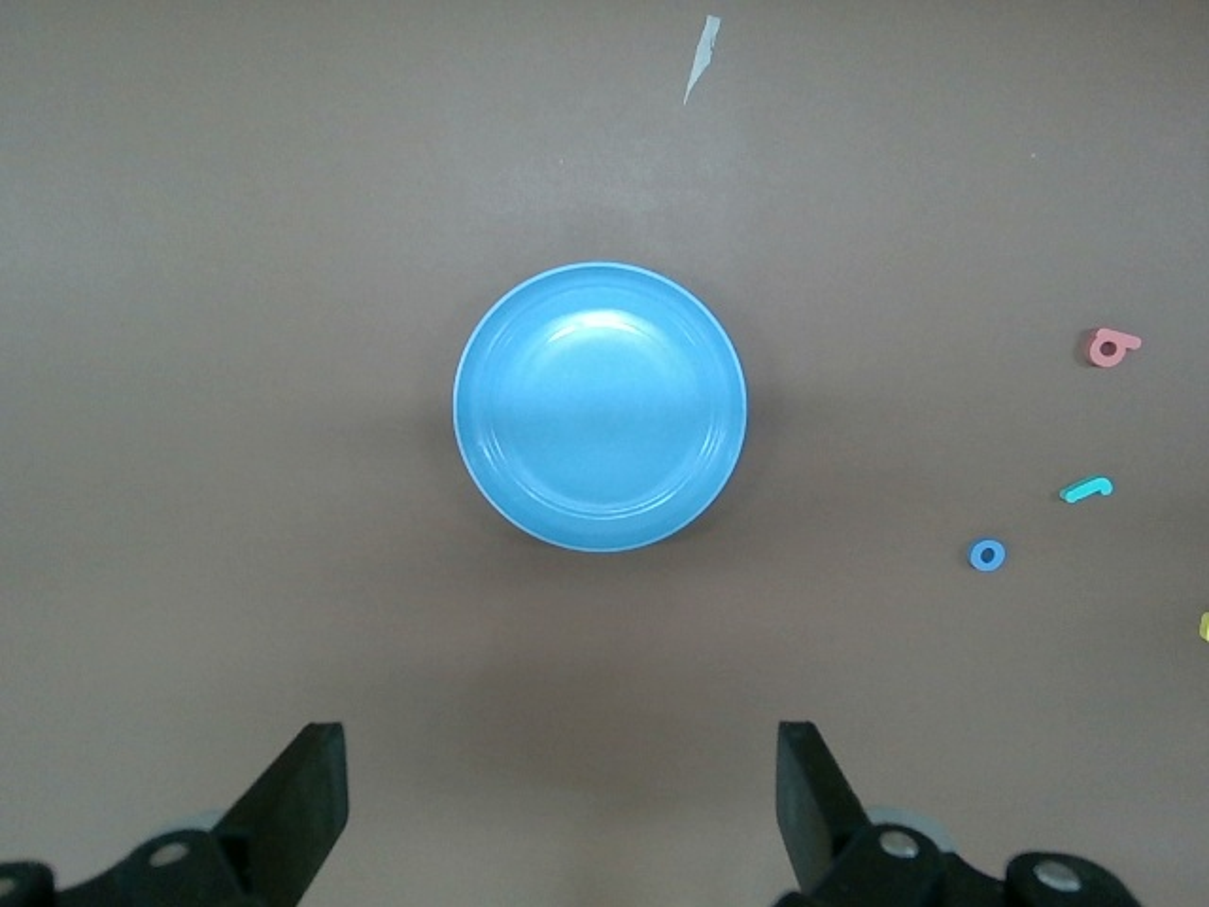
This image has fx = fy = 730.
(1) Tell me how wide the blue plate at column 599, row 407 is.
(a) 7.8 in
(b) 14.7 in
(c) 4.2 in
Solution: a
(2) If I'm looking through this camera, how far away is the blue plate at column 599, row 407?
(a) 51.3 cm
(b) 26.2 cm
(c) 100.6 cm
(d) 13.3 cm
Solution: a
